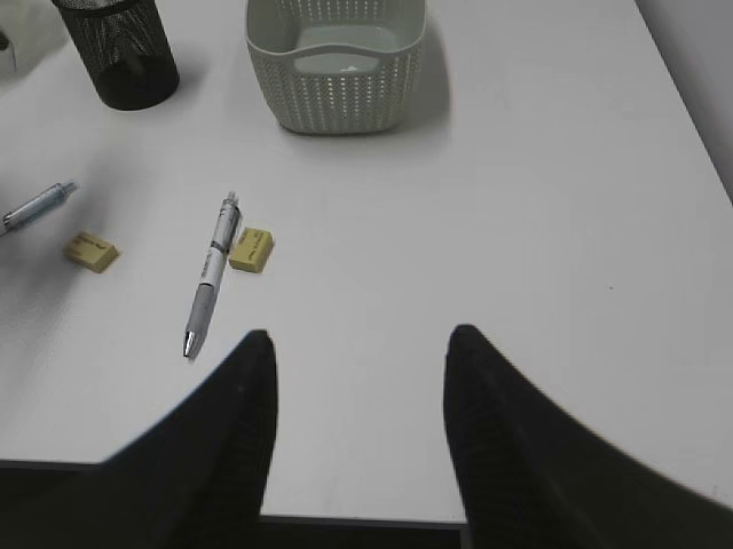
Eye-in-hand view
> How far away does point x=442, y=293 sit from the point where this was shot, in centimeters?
39.4 centimeters
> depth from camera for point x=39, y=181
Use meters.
0.467 meters
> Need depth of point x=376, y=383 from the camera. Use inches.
13.9 inches
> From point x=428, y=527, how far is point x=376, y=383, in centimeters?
8.6 centimeters
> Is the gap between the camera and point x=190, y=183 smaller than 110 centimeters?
yes
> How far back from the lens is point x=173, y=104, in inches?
20.7 inches
